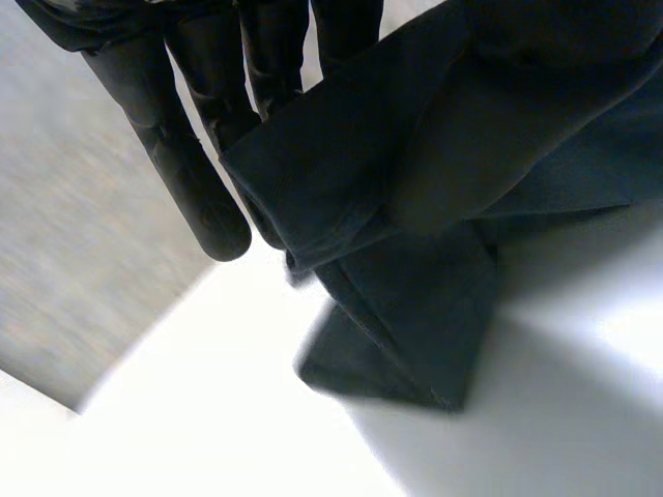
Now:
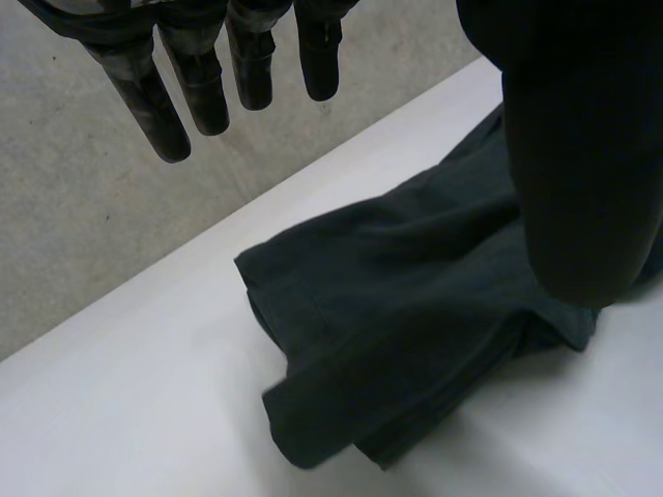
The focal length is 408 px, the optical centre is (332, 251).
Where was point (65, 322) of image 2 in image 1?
[176, 306]
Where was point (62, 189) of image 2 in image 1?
[144, 175]
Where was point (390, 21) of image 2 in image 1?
out of view
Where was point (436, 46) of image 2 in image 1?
out of view
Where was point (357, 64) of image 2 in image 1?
out of view
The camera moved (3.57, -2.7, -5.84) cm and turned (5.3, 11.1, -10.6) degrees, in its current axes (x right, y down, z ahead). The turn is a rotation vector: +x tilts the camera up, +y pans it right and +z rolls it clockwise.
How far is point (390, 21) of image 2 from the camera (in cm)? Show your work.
In image 1: out of view, so can't triangulate
Depth ≈ 79.3 cm
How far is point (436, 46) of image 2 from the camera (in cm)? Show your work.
In image 1: out of view, so can't triangulate
Depth ≈ 85.8 cm
